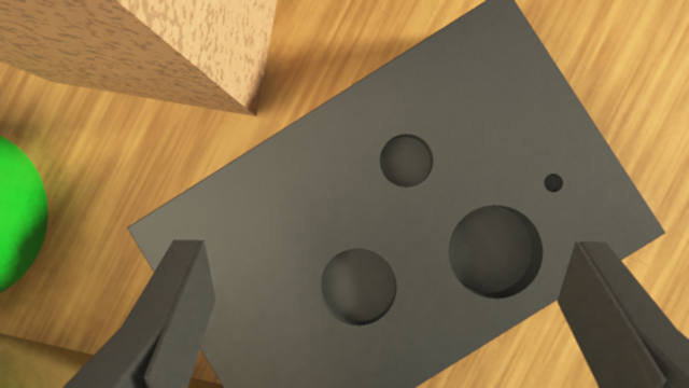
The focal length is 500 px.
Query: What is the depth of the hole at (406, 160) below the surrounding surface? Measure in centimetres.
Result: roughly 1 centimeter
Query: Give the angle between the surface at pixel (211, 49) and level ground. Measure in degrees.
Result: roughly 90 deg
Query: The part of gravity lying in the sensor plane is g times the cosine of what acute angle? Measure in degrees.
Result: roughly 88 deg
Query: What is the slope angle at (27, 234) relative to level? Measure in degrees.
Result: roughly 89 deg
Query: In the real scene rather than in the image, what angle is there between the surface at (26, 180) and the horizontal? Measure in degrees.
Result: roughly 89 deg
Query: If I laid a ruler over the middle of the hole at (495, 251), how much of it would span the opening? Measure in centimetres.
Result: roughly 4 centimeters
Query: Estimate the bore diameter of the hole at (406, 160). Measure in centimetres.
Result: roughly 2 centimeters
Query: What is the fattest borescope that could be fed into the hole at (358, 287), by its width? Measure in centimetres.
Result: roughly 3 centimeters
